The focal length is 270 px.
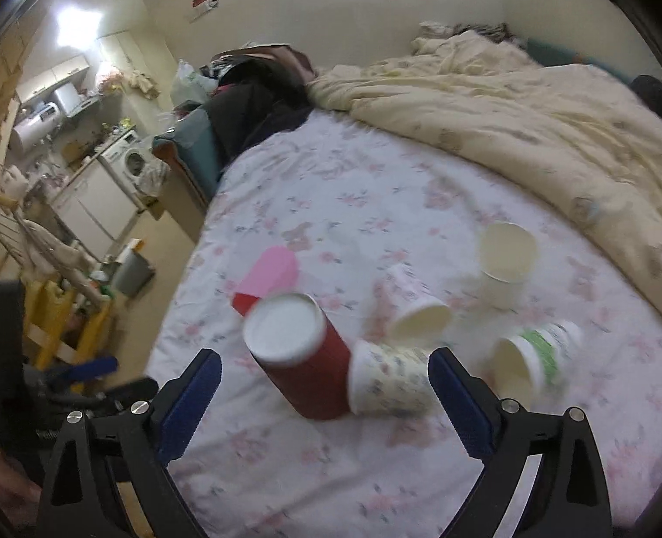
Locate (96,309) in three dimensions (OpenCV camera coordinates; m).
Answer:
(-1.362, 0.225, 1.099)

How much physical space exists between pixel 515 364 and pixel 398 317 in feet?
0.400

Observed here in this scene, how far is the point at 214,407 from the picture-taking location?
10.53 inches

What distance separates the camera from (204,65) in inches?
42.00

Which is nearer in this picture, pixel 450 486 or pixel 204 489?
pixel 450 486

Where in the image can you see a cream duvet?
(530, 118)

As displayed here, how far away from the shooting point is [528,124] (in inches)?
14.09

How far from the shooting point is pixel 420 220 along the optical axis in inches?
15.25

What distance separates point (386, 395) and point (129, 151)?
10.047 feet

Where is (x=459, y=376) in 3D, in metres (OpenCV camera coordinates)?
(0.048, 0.039, 0.085)

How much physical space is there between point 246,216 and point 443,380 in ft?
1.589

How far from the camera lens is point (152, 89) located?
2.016 meters

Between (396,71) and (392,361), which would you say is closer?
(392,361)

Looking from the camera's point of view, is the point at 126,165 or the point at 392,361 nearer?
the point at 392,361

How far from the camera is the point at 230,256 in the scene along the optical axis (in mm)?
433

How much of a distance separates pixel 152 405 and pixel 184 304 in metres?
0.354

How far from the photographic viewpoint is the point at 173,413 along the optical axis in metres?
0.066

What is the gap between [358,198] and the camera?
45.7cm
